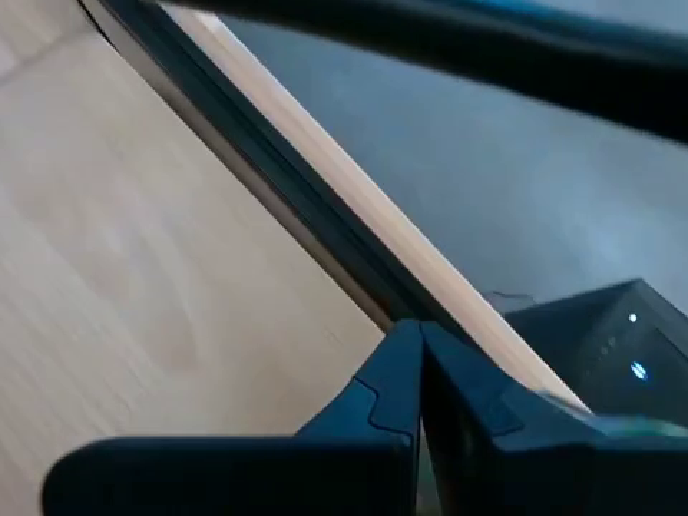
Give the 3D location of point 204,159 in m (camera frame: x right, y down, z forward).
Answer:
(-0.056, -0.040, 0.191)

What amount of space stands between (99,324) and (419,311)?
128 mm

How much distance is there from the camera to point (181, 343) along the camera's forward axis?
6.91 inches

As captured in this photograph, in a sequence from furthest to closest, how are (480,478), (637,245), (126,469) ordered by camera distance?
(637,245)
(480,478)
(126,469)

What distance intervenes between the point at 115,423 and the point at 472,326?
15.1cm

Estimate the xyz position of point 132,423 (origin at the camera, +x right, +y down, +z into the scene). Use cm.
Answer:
(-7.6, 6.0, 17.1)

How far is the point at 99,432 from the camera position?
17.1cm

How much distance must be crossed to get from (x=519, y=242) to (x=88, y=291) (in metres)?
0.979

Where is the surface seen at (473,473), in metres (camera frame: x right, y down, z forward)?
(0.018, 0.030, 0.063)

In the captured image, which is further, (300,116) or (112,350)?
(300,116)

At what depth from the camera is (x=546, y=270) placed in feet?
3.332

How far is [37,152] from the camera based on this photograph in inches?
7.54

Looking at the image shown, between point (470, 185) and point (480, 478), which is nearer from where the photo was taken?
point (480, 478)

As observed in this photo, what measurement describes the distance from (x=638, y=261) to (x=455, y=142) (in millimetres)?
508

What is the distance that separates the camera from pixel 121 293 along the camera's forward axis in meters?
0.180

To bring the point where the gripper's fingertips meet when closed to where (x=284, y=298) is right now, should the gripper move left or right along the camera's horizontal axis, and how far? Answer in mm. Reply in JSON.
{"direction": "left", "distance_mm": 40}

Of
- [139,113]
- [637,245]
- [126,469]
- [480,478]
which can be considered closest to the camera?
[126,469]

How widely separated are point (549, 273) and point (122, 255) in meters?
0.996

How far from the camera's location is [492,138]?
42.85 inches

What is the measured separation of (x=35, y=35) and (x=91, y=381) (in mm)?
194

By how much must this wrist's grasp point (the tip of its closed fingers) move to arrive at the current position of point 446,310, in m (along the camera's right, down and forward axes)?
(0.030, 0.005, 0.104)

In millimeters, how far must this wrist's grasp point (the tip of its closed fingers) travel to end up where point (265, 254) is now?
91

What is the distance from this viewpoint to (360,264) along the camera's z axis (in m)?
0.205

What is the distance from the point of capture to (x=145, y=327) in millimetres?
177

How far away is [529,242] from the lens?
3.366ft

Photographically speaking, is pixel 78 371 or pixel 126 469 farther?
pixel 78 371

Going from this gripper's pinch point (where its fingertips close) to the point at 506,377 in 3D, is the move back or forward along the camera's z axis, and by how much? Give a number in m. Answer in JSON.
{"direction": "back", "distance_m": 0.035}
